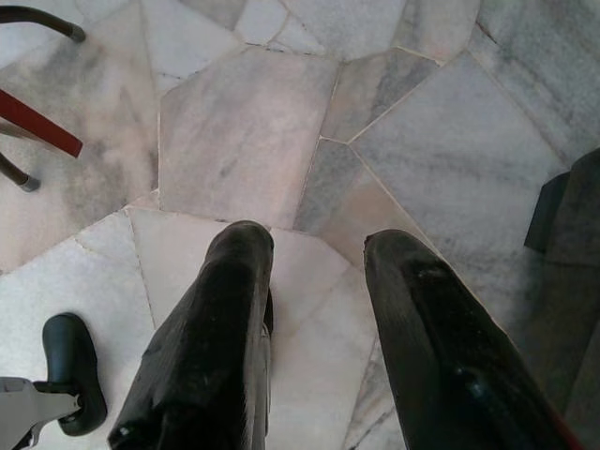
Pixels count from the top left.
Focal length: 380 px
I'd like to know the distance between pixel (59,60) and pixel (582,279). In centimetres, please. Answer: roughly 87.9 centimetres
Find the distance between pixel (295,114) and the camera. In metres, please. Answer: roughly 0.665 metres
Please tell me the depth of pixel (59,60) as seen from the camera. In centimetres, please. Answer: roughly 65.7 centimetres
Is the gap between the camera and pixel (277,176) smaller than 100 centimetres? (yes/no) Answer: yes
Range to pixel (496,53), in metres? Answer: roughly 0.689 metres
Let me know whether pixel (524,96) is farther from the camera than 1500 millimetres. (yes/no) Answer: no
